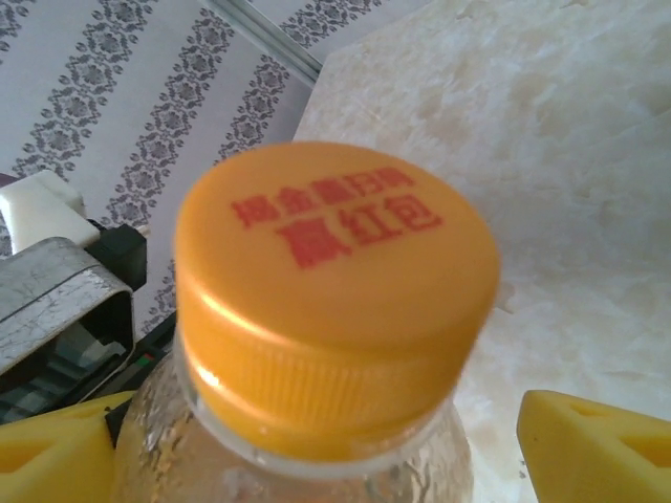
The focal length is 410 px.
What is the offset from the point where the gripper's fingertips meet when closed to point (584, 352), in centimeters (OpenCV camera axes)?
(17.5, 3.3, 19.4)

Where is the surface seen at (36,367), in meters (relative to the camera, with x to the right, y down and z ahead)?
(-0.069, 0.026, 0.093)

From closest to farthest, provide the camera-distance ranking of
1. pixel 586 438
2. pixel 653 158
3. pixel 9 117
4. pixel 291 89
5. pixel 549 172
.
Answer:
pixel 586 438 → pixel 653 158 → pixel 549 172 → pixel 9 117 → pixel 291 89

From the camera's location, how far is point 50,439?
7.0 cm

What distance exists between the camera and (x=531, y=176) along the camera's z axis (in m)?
0.372

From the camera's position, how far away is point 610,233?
304 millimetres

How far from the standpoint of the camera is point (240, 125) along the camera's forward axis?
80.9 centimetres

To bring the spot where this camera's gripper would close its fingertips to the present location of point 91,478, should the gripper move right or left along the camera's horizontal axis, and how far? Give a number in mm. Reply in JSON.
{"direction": "left", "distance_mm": 43}

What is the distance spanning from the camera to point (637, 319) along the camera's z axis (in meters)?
0.271

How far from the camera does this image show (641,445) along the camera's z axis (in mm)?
70

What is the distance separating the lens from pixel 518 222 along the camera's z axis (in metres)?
0.365

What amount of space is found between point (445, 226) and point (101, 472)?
0.074 meters

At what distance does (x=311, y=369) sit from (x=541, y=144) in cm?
39.5

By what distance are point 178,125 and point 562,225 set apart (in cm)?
65.5

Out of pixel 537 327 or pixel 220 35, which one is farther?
pixel 220 35

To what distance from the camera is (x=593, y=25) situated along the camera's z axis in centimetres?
38.1

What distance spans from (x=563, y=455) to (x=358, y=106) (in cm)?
64.5

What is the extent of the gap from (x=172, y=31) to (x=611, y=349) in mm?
794

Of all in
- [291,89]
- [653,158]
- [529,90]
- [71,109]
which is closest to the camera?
[653,158]

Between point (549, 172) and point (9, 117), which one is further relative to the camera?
point (9, 117)

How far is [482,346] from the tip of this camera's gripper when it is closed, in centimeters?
28.6

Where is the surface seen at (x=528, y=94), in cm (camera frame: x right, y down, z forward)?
(19.3, -16.1, 40.9)

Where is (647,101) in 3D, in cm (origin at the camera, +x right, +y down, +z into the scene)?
(24.4, -12.1, 31.9)

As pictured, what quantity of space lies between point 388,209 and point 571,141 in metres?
0.358

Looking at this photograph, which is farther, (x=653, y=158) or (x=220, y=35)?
(x=220, y=35)

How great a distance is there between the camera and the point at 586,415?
0.254 feet

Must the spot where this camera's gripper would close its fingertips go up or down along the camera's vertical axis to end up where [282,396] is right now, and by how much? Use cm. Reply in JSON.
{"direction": "up", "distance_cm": 1.6}
